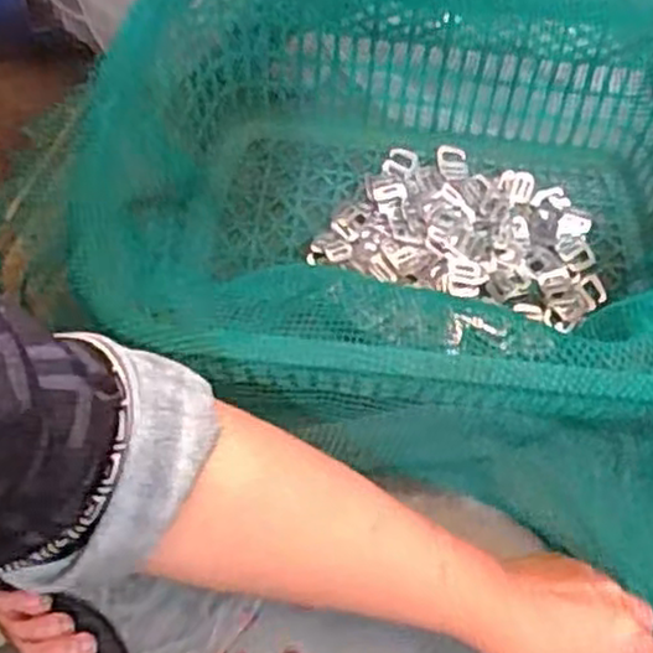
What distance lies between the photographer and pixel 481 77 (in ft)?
2.325

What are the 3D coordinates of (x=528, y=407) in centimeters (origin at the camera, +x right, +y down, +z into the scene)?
(11.7, 4.6, 50.2)

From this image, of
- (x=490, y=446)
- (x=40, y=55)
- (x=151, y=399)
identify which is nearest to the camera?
(x=151, y=399)

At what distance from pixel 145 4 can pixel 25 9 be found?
1.249ft

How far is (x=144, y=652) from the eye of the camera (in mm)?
570

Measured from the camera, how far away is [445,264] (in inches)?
27.47

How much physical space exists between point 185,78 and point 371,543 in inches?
16.74

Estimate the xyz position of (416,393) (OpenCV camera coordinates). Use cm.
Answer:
(5.3, 3.8, 50.6)

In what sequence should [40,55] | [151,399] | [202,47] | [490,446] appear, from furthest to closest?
1. [40,55]
2. [202,47]
3. [490,446]
4. [151,399]

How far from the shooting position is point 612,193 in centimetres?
75.3

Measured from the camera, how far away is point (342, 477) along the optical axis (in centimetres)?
42.3

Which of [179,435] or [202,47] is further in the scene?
[202,47]

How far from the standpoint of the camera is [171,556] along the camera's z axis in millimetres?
383

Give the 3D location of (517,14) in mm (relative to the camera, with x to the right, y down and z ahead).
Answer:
(150, -245, 659)

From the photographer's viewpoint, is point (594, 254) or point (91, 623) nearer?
point (91, 623)

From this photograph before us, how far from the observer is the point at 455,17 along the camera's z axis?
2.189ft

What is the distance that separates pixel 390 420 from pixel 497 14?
34.6cm

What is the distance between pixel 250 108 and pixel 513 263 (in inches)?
10.34

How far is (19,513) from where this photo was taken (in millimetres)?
296

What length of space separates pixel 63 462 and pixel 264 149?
19.45 inches

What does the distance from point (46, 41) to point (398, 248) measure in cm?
51.3

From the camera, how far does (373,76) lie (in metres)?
0.724

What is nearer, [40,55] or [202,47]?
[202,47]
